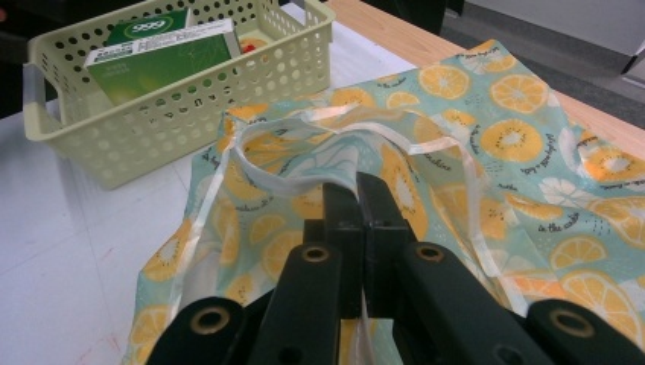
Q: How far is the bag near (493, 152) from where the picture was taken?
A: It's about 289 millimetres away.
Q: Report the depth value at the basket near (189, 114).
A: 317 millimetres from the camera.
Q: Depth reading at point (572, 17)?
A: Its depth is about 1367 millimetres.
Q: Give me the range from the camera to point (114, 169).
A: 316 millimetres.
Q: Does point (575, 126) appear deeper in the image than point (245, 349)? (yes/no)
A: yes
